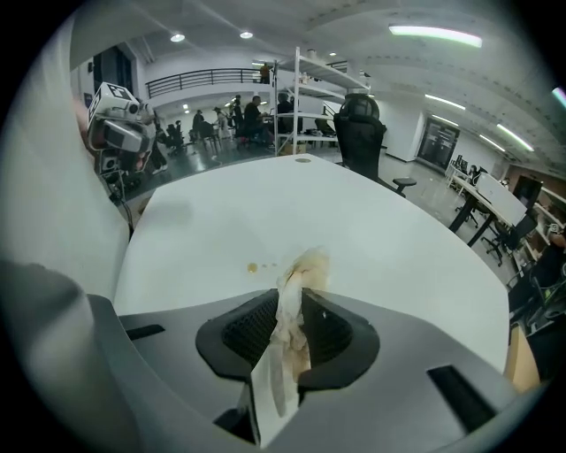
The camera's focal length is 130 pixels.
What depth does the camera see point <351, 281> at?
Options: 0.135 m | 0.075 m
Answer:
0.135 m
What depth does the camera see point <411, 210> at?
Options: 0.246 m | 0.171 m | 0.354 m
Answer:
0.246 m
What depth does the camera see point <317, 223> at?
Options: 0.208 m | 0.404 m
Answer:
0.208 m
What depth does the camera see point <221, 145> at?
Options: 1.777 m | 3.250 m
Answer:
3.250 m
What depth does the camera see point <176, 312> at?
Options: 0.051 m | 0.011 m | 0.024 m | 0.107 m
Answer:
0.107 m
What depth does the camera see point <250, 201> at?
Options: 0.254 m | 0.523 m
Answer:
0.254 m
